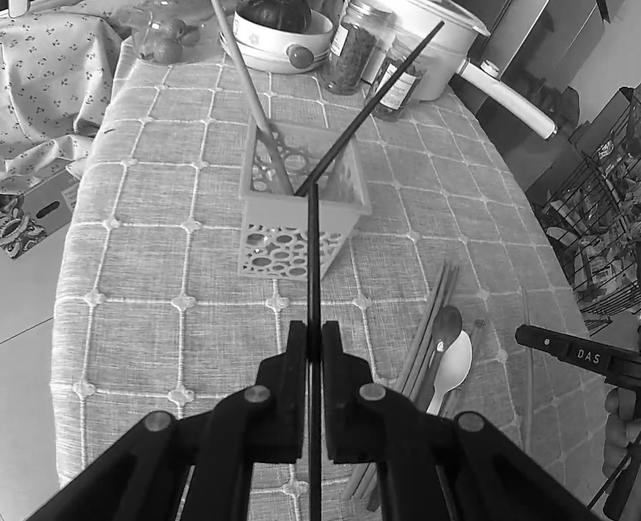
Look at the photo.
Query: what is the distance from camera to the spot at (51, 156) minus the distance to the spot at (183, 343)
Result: 0.186 m
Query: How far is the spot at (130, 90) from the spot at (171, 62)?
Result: 0.083 m
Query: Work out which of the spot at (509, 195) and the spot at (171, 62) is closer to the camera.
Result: the spot at (171, 62)
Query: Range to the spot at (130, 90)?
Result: 0.309 m
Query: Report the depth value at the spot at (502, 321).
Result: 0.297 m
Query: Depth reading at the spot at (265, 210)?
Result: 0.177 m
